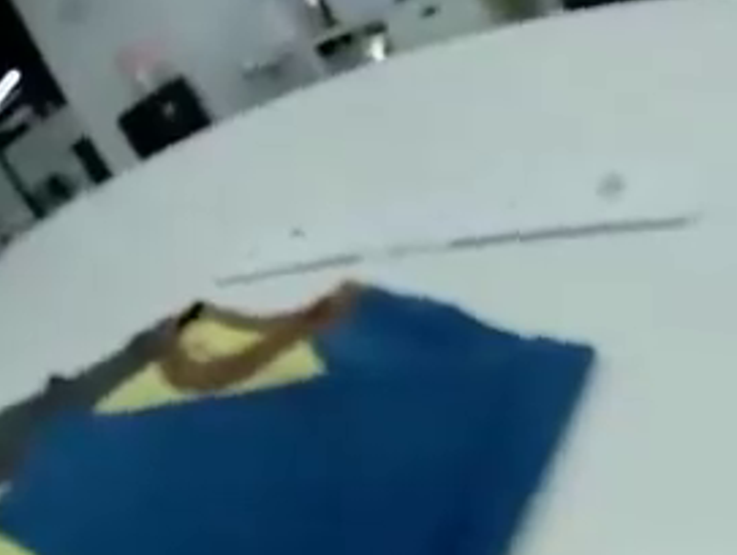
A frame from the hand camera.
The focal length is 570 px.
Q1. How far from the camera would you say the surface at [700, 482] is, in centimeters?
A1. Around 13.2 centimeters

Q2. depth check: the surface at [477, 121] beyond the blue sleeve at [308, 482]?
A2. Yes

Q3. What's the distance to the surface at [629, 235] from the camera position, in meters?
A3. Around 0.243 meters

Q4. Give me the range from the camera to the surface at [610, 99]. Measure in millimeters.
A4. Around 394 millimeters

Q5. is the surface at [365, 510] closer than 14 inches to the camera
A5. Yes

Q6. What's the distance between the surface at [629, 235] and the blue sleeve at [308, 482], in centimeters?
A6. Around 17.6 centimeters

